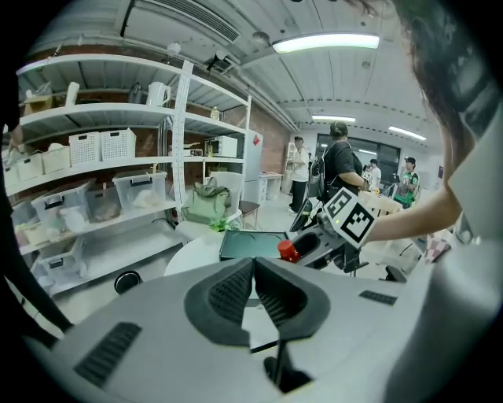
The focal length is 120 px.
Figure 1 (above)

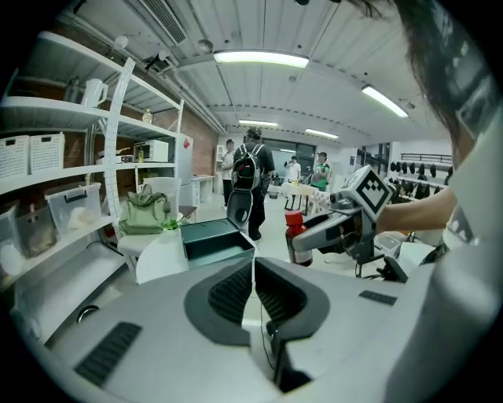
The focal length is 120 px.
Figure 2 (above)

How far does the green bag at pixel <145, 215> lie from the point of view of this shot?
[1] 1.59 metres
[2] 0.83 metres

2

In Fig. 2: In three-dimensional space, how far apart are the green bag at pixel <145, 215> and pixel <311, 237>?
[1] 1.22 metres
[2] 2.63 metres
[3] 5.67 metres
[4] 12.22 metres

1

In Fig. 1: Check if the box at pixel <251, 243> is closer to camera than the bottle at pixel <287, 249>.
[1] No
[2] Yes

1

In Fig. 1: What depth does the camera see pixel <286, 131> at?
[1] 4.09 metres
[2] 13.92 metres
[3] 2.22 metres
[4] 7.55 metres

1

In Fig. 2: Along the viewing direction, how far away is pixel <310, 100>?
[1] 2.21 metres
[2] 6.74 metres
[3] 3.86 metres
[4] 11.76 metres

1

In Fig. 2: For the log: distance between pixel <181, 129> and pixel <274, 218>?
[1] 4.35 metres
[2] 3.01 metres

2

